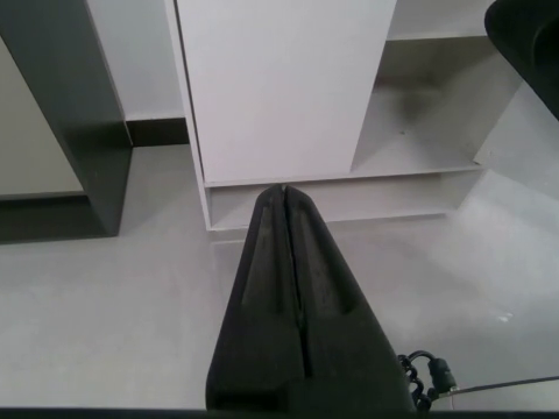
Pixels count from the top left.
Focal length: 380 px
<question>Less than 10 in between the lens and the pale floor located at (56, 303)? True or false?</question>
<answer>False</answer>
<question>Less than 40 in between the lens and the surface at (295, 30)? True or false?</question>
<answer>True</answer>
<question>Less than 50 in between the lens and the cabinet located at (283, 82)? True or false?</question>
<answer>True</answer>
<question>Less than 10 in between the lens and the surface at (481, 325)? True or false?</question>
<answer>False</answer>
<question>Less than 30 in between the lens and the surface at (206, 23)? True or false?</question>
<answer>True</answer>
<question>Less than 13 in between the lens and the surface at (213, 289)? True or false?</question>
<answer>False</answer>
